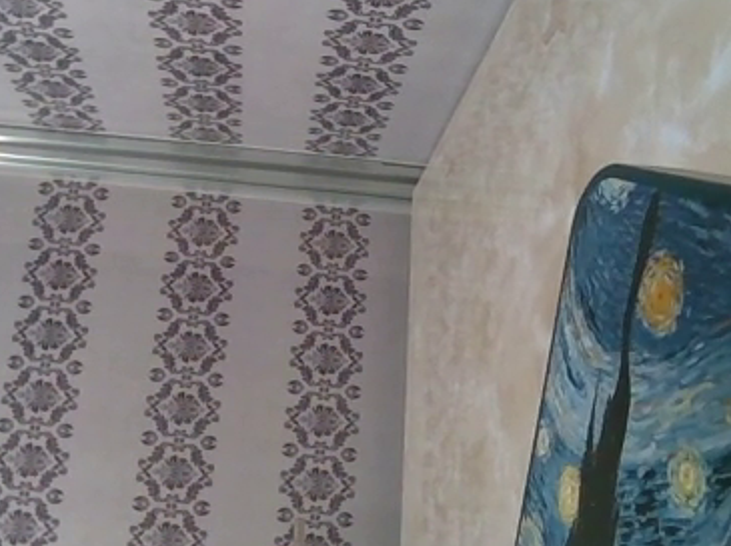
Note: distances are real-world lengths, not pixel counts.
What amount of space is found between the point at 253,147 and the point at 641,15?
1.713 feet

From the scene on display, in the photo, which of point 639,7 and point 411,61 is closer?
point 639,7

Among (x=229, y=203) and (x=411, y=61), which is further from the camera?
(x=229, y=203)

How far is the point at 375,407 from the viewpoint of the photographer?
0.76 metres

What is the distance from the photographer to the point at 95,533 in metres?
0.69

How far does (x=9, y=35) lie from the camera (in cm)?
61.5

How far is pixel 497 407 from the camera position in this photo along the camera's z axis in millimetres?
443

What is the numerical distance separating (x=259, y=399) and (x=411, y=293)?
0.582 ft

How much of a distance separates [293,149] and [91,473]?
36.7 centimetres

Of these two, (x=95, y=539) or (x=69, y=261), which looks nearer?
(x=95, y=539)

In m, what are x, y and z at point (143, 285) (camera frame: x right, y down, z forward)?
(-0.220, 0.012, 0.763)

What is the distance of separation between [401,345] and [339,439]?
11.1 cm

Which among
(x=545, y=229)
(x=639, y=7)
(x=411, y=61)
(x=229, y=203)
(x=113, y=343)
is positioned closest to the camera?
(x=639, y=7)

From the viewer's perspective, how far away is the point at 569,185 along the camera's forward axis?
36.8 cm

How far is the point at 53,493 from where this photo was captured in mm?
693

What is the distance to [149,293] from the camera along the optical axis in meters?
0.76

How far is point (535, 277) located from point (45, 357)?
20.26 inches

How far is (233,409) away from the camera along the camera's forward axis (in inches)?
29.20

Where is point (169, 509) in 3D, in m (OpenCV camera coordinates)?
(-0.181, 0.217, 0.706)

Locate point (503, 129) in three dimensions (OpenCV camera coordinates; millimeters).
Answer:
(82, -86, 484)

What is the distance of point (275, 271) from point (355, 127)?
6.45 inches

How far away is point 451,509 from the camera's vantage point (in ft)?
1.68

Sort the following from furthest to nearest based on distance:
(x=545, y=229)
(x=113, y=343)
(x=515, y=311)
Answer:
1. (x=113, y=343)
2. (x=515, y=311)
3. (x=545, y=229)
